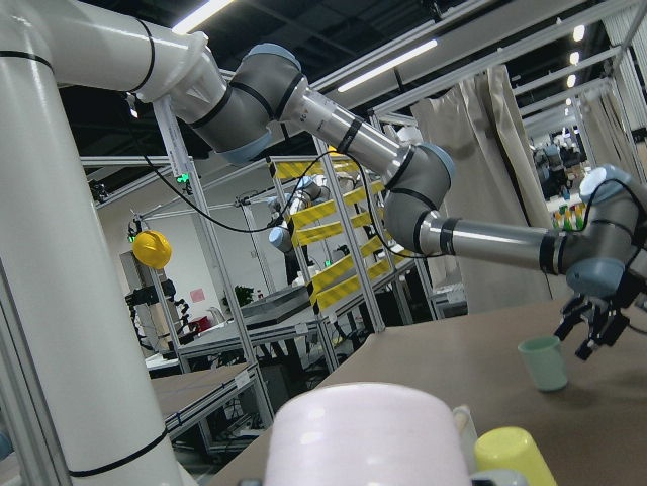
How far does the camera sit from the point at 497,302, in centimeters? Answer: 202.2
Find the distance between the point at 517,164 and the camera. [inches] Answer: 74.2
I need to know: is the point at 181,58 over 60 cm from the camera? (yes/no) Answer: yes
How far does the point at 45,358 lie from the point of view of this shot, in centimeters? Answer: 55.4
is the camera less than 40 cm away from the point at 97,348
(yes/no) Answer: no
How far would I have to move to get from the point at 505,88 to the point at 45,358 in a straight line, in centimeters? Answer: 187.0
